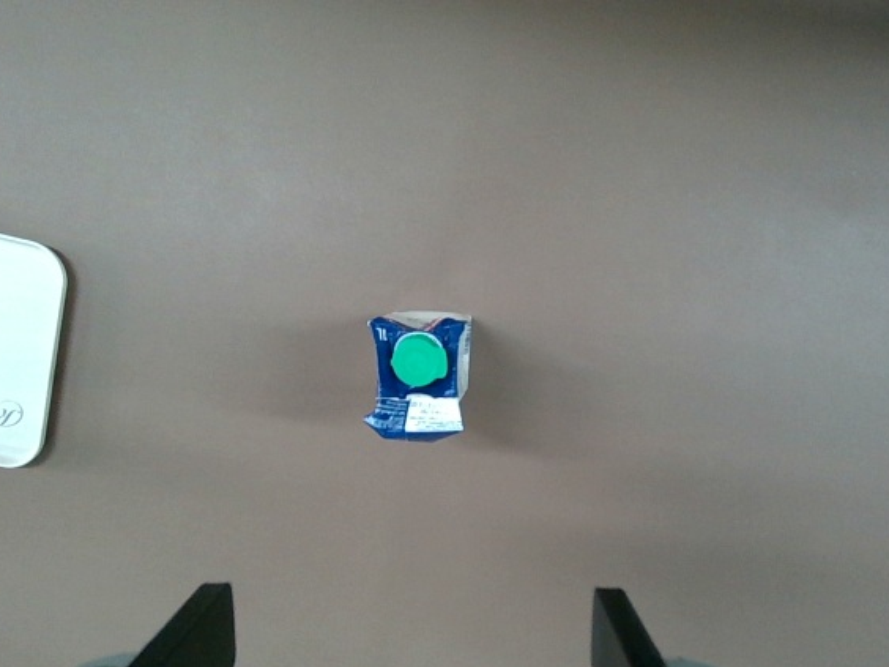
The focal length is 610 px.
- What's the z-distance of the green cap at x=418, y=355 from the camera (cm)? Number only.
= 37.6
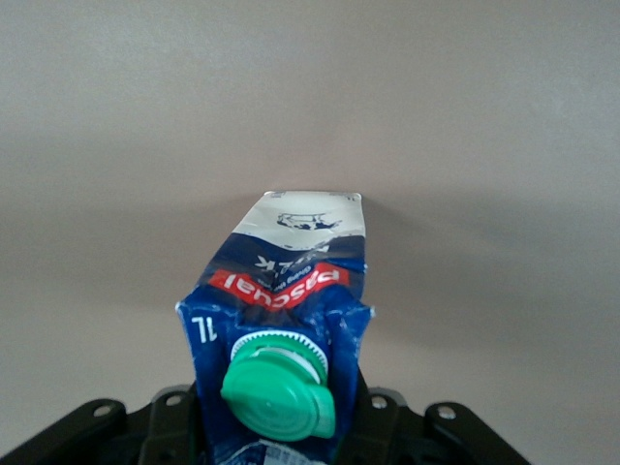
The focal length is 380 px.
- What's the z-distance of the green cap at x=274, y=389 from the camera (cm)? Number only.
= 10.4
